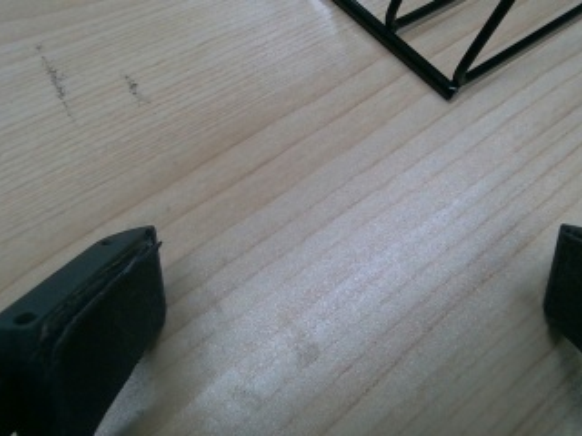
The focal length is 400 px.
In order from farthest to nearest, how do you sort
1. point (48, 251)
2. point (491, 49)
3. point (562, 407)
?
point (491, 49), point (48, 251), point (562, 407)

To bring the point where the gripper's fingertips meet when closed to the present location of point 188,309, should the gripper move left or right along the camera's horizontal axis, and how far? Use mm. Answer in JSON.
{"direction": "left", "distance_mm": 42}

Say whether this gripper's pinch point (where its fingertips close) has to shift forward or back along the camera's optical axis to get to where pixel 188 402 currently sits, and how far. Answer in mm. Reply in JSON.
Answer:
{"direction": "back", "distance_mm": 21}

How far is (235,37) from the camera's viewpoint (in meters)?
0.144

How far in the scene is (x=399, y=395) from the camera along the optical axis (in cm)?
8.9

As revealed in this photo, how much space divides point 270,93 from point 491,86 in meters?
0.074

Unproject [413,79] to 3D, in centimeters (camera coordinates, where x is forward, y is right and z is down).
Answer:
(13.1, 4.2, -4.7)

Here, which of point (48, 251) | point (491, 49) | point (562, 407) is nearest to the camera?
point (562, 407)

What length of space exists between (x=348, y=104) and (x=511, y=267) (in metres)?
0.069

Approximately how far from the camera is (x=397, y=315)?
9.7 centimetres

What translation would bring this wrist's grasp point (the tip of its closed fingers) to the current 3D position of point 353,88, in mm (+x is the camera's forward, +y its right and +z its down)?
(18, 5, -51)

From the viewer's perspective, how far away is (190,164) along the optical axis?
0.398 ft

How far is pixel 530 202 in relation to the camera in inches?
4.27

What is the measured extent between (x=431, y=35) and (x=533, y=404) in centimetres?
12.1

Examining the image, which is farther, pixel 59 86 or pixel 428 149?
pixel 59 86

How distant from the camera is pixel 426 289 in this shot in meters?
0.100

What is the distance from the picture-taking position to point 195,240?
0.361ft

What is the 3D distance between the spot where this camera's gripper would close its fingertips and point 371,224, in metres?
0.010

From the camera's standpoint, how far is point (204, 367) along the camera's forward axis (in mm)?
95

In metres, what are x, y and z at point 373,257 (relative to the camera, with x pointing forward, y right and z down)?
(0.105, 0.022, 0.010)

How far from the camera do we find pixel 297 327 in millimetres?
98

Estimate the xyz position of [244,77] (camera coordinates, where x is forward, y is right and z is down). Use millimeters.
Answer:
(136, -16, -48)

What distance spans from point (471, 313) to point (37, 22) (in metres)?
0.181

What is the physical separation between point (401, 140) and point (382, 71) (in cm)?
2.9

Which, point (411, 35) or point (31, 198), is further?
point (411, 35)

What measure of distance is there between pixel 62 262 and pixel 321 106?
0.289 feet

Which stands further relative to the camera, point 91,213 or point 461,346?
point 91,213
